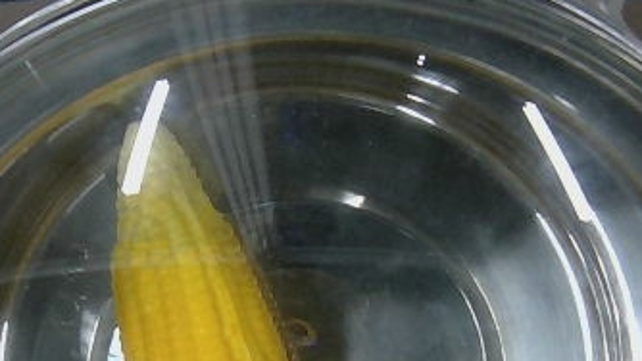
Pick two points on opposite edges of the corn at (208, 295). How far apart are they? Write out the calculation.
Real size: about 4.2 cm
Edges: (118, 326), (258, 279)
Size in pixels = sqrt((258 - 118)^2 + (326 - 279)^2) = 148 px
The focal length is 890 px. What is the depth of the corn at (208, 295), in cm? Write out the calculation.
Distance = focal length * real size / size in pixels = 890 * 4.2 / 148 = 25.3 cm
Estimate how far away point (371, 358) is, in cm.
29.1
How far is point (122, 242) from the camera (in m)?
0.246
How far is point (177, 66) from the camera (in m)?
0.205
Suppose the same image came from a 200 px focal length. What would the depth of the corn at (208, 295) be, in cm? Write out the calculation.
Distance = focal length * real size / size in pixels = 200 * 4.2 / 148 = 5.7 cm
